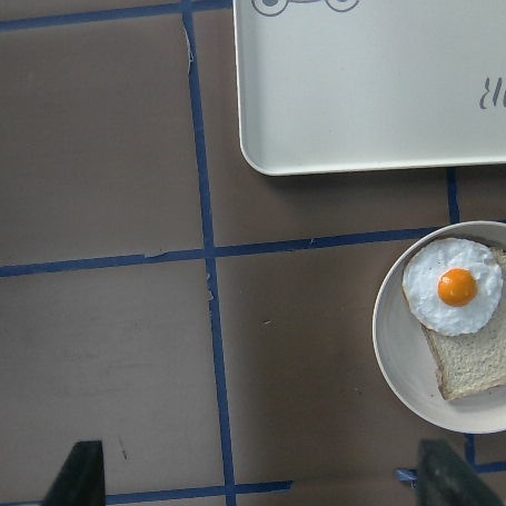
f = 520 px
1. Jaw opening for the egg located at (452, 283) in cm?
9.1 centimeters
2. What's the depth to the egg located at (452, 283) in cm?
46.7 centimeters
